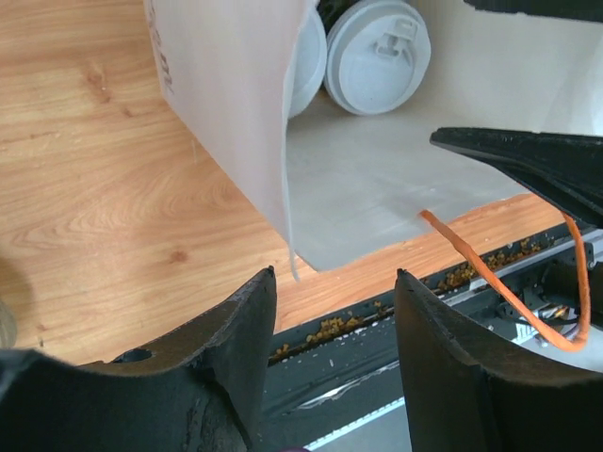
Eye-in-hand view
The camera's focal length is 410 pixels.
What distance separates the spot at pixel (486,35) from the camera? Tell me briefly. Estimated at 0.267 m.
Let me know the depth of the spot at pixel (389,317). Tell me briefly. It's roughly 0.513 m from the lens.
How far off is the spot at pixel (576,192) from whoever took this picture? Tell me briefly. Roughly 0.132 m from the viewpoint.
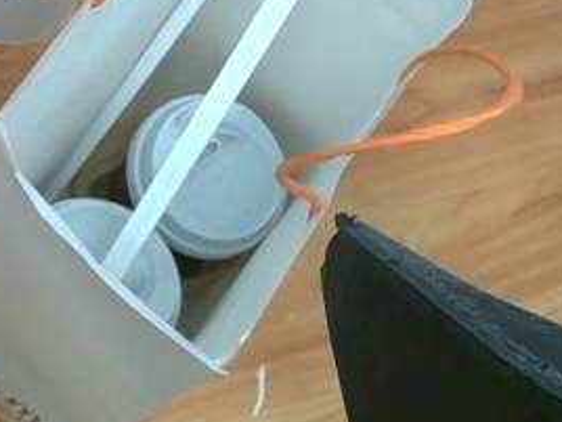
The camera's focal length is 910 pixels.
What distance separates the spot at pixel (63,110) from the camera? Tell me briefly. Estimated at 0.373 m.
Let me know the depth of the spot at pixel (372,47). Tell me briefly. It's roughly 0.453 m from the lens.
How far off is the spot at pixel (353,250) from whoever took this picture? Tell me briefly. Roughly 0.141 m from the viewpoint.
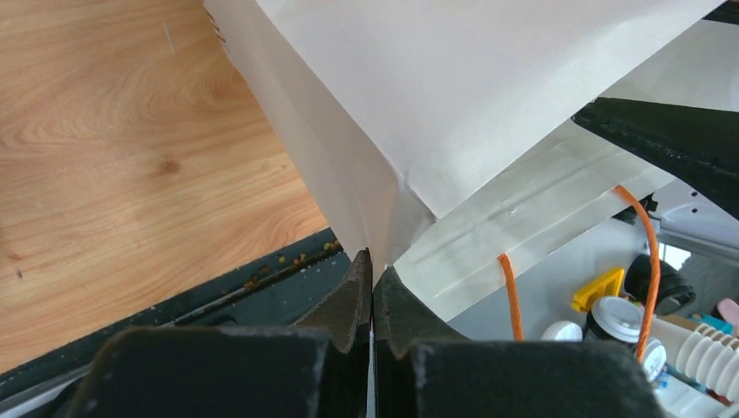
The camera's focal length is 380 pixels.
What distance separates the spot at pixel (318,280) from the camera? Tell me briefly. Estimated at 0.429 m.
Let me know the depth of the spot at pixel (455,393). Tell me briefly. It's roughly 0.031 m from the lens.
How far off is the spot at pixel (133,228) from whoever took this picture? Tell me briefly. Roughly 0.326 m from the viewpoint.
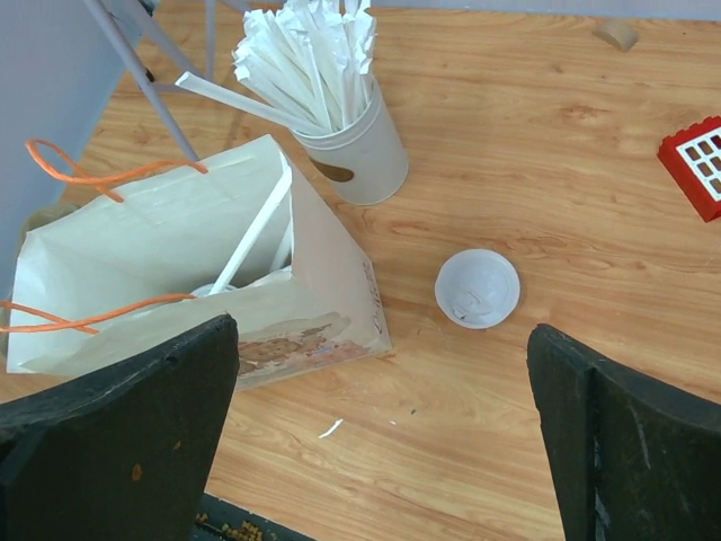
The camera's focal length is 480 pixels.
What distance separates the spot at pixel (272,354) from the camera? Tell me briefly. Estimated at 0.452 m.
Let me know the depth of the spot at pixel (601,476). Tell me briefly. It's roughly 0.088 m from the lens.
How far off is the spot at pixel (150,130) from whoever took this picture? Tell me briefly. Roughly 0.788 m from the viewpoint.
